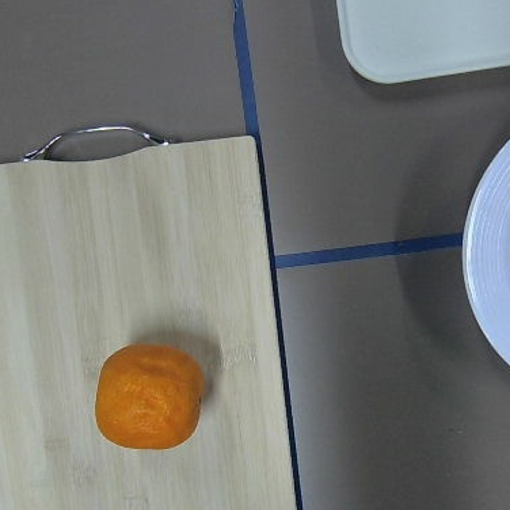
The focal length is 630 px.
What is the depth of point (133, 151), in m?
0.471
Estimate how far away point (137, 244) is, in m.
0.474
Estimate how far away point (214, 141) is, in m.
0.465
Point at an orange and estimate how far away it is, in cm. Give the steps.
Location: (152, 385)
Edge pixels: (142, 448), (157, 344)
Size in the image = sqrt((157 - 142)^2 + (448 - 344)^2) = 105 px
True size: about 7.1 cm
Depth = focal length * true size / size in the image = 630 * 7.1 / 105 = 42.6 cm
